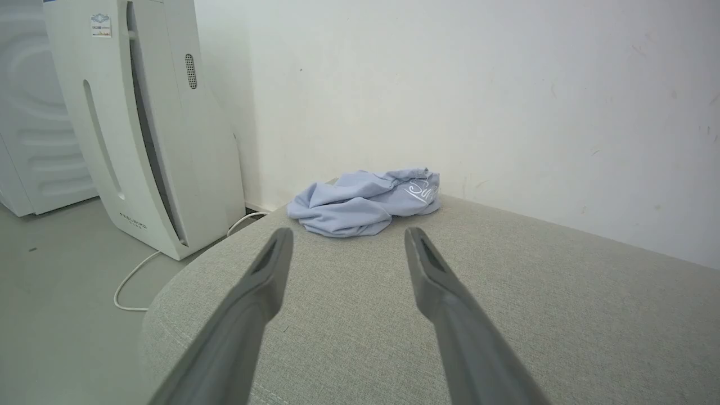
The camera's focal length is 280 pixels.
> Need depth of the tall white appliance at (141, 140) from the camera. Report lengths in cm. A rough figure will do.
I'd estimate 69 cm.
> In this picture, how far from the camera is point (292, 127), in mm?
Somewhere near 919 mm.
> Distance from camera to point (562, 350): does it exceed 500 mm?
No
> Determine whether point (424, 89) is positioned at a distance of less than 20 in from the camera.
No
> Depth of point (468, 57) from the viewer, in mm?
616 mm, roughly.
